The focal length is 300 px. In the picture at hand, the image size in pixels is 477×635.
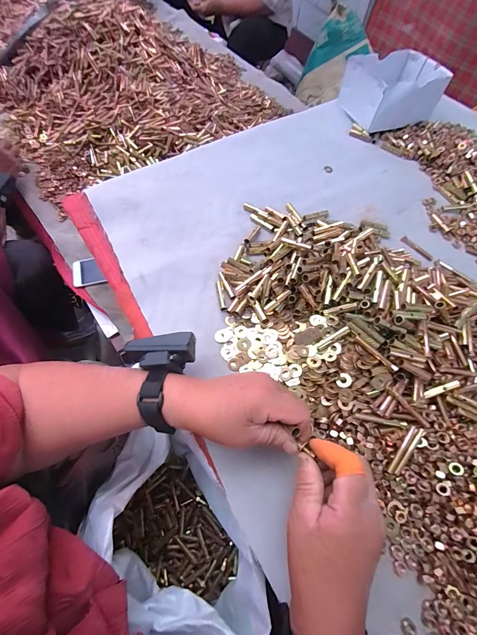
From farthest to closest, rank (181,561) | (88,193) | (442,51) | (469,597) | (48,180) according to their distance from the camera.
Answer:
(442,51), (48,180), (181,561), (88,193), (469,597)

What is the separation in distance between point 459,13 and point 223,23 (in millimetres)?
961

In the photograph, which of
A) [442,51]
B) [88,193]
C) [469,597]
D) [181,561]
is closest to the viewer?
[469,597]

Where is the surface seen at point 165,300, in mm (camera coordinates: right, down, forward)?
(-100, -23, 405)

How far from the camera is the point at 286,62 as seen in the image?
1830 mm

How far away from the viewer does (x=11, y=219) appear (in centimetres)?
103.8

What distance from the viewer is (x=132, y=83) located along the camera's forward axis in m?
0.844

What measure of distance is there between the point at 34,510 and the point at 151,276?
0.926 ft

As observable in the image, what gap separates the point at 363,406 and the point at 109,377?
28.6cm

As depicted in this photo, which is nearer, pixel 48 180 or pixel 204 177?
pixel 204 177

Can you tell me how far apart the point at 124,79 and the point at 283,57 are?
147.5 centimetres

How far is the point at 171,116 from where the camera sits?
0.781 metres

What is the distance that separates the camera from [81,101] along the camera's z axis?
862mm

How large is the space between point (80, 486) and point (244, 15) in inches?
72.17

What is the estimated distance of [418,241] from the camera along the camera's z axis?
496 millimetres

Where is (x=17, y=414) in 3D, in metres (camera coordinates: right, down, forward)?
(-0.211, 0.093, 0.283)

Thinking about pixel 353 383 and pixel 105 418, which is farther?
pixel 353 383

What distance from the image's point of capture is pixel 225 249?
1.495 feet

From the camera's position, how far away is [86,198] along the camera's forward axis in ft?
1.564

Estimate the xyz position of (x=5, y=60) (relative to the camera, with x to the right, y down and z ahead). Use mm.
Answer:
(-710, -783, 904)

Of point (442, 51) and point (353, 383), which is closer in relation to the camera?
point (353, 383)

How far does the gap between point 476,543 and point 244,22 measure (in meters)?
1.837

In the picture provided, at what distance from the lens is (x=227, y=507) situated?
388 mm
